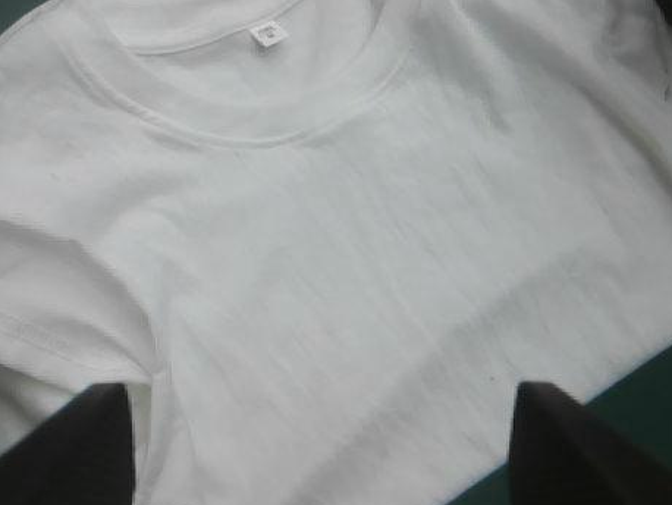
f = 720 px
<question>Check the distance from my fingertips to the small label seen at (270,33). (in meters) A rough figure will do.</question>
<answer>Around 0.28 meters, I'd say.</answer>
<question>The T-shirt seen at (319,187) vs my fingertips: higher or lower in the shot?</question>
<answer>In the shot, the T-shirt seen at (319,187) appears higher than the fingertips.</answer>
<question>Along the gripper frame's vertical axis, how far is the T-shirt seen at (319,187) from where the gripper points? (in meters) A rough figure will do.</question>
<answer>The up/down move of the end effector in its own frame that lines it up with the T-shirt seen at (319,187) is 0.03 meters down.</answer>
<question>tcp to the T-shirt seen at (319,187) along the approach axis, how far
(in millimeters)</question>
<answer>Estimated 244 millimeters.</answer>
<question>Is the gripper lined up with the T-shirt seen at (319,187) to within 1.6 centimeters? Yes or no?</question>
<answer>No.</answer>
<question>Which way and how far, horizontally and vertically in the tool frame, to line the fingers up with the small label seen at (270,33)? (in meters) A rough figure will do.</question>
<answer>It's 0.02 meters left and 0.04 meters up in the gripper's frame.</answer>
